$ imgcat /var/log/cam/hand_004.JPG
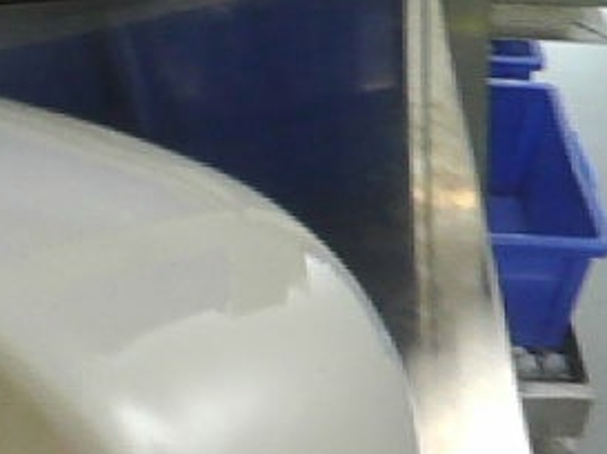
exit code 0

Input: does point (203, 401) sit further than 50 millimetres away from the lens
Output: Yes
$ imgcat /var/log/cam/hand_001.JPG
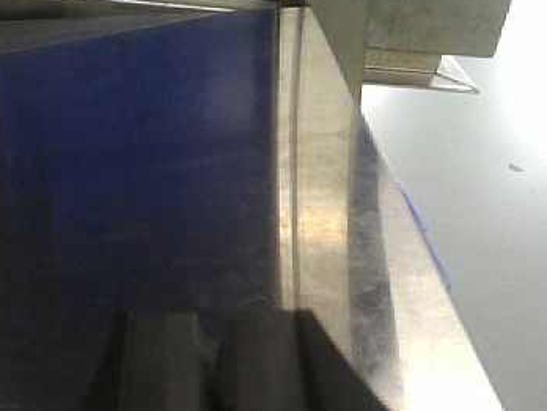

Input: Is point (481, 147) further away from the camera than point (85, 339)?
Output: Yes
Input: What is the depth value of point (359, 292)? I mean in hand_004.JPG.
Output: 130 millimetres
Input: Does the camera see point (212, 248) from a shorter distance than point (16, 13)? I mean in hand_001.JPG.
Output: Yes
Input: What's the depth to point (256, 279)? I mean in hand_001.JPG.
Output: 307 millimetres
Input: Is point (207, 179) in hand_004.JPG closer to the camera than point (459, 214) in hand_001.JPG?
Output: Yes
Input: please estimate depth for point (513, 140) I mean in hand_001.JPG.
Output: 1910 millimetres
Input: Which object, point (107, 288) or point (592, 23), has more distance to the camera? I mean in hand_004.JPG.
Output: Point (592, 23)
